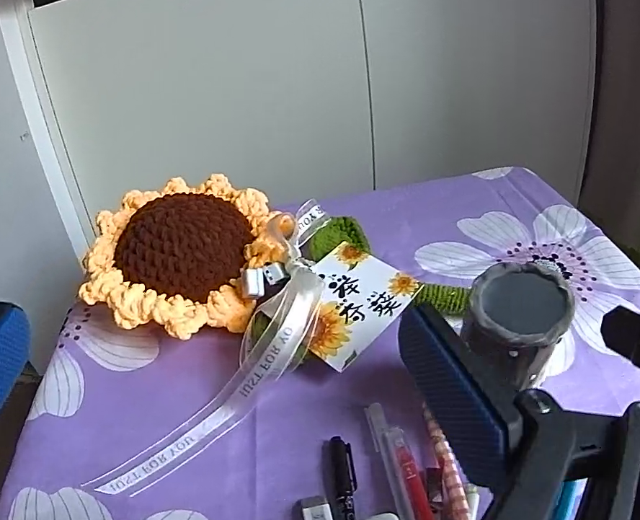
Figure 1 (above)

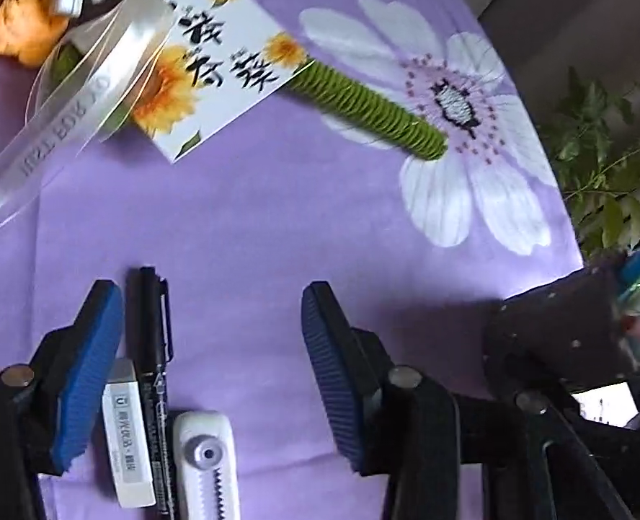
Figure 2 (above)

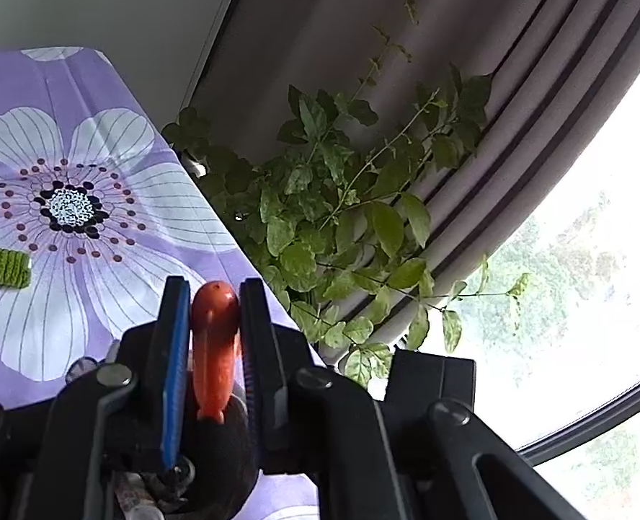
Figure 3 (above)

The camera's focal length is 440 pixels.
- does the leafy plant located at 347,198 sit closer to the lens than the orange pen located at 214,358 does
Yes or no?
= No
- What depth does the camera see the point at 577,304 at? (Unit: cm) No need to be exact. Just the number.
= 92
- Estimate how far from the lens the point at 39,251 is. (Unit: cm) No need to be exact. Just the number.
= 24
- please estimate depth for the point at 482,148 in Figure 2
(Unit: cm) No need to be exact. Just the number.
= 33
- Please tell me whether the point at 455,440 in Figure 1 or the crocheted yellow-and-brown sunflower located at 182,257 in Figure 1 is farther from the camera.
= crocheted yellow-and-brown sunflower located at 182,257 in Figure 1
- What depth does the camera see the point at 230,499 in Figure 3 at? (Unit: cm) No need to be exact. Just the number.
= 14
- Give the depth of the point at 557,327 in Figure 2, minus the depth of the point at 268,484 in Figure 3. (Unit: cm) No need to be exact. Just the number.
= -3
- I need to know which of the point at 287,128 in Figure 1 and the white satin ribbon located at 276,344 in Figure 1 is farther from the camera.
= point at 287,128 in Figure 1
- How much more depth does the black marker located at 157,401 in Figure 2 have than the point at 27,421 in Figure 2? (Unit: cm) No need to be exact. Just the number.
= 10
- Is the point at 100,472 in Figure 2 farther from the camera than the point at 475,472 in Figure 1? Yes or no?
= Yes
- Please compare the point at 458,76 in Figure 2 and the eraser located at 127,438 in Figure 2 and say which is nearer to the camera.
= eraser located at 127,438 in Figure 2
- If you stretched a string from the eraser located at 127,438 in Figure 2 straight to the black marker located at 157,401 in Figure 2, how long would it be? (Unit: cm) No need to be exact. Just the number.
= 2
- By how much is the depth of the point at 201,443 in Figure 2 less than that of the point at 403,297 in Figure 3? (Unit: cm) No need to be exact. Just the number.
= 59
